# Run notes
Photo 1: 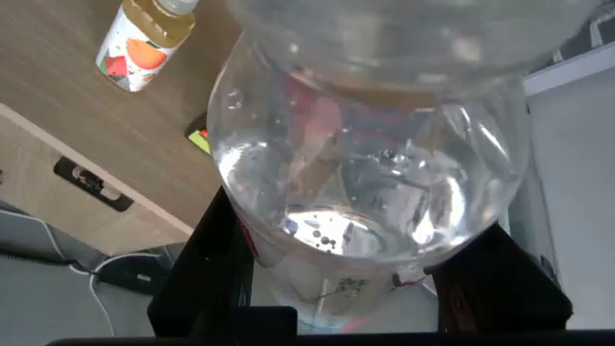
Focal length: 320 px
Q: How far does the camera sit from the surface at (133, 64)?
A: 380 mm.
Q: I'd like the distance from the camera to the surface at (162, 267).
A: 1010 mm.
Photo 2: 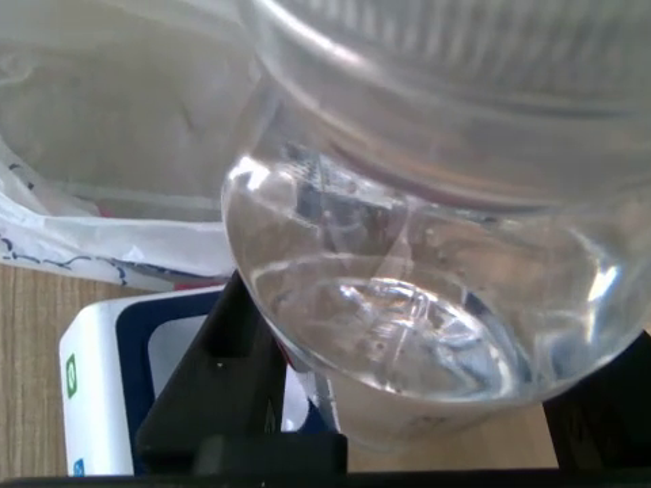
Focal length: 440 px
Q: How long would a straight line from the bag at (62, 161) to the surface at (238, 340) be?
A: 265 mm.
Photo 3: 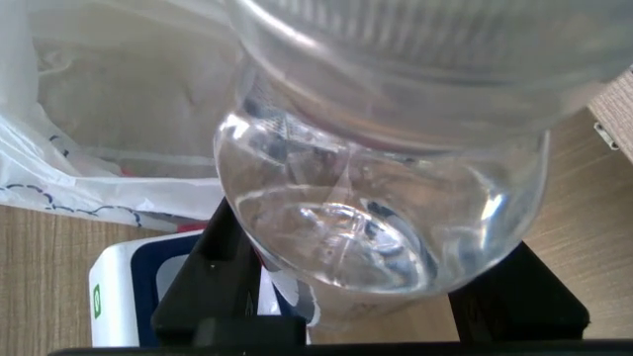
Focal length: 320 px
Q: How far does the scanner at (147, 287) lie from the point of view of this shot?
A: 202 mm.
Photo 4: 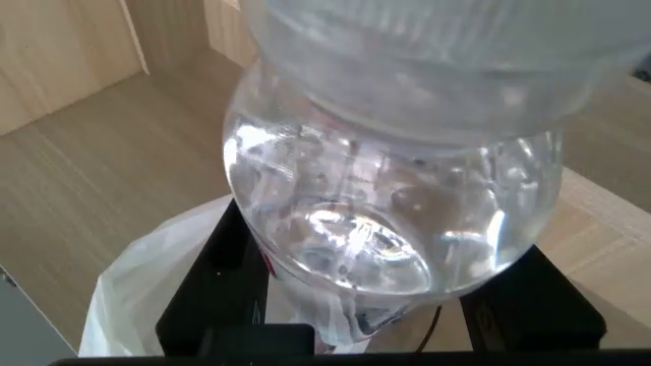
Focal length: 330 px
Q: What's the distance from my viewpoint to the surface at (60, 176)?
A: 435 mm.
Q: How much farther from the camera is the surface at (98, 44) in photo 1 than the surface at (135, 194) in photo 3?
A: 183 mm.
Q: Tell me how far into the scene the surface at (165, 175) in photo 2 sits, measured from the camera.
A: 338 mm.
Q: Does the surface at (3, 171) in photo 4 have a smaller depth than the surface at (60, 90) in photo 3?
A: No.
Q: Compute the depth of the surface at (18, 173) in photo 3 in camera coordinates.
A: 203 mm.
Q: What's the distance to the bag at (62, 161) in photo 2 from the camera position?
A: 303 mm.
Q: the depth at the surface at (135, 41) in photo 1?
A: 350 mm.
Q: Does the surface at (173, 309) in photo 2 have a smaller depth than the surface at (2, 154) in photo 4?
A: Yes.
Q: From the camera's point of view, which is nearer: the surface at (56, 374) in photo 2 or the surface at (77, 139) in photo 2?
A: The surface at (56, 374) in photo 2.
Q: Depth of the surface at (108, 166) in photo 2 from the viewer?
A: 321 mm.
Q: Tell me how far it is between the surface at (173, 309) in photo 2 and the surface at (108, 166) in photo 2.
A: 137 mm.
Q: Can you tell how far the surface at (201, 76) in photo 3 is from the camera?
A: 321 mm.
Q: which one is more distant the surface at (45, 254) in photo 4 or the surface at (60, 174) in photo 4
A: The surface at (60, 174) in photo 4.
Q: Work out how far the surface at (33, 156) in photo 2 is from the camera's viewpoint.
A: 291 mm.
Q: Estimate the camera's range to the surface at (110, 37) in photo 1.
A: 362 mm.
